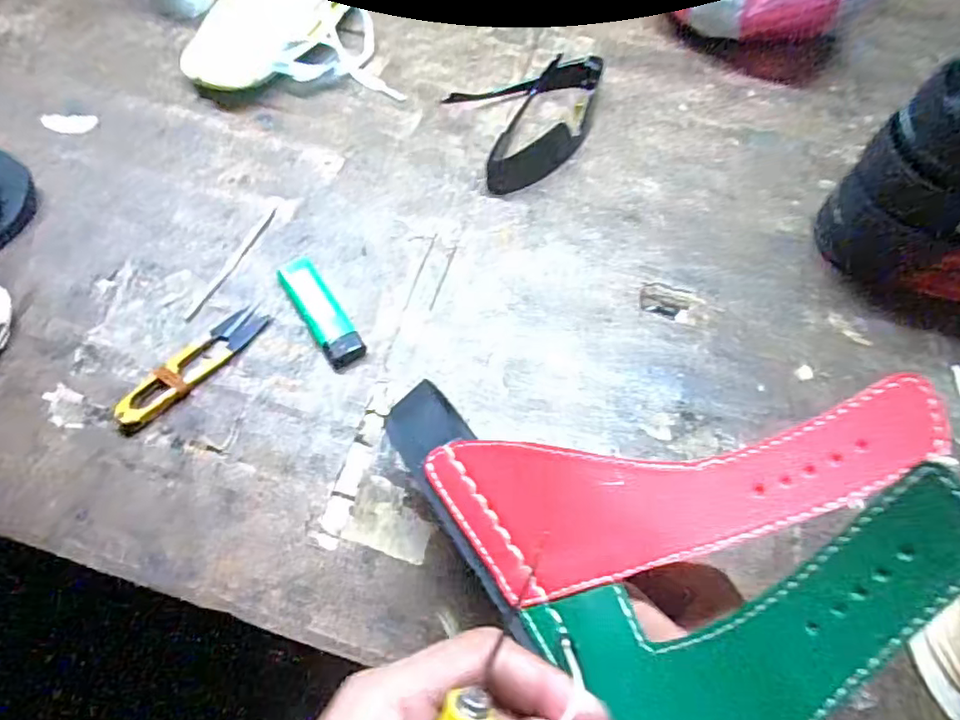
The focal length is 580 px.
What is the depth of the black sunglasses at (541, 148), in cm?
44.0
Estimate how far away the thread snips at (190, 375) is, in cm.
34.8
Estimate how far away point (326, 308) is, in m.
0.364
